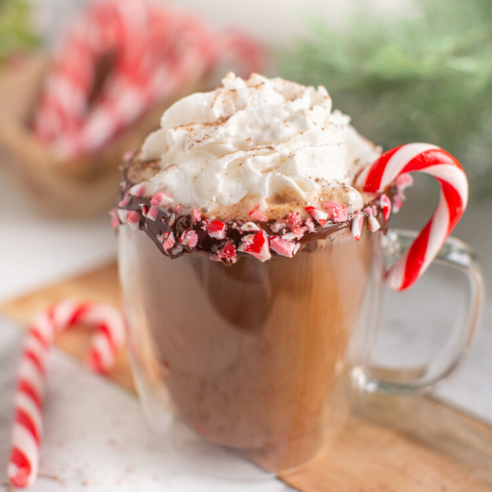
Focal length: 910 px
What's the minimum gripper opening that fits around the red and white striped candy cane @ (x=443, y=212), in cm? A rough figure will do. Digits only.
3
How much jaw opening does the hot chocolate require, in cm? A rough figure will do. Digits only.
8
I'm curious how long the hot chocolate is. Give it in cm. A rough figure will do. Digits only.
12
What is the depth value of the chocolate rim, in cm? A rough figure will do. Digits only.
27
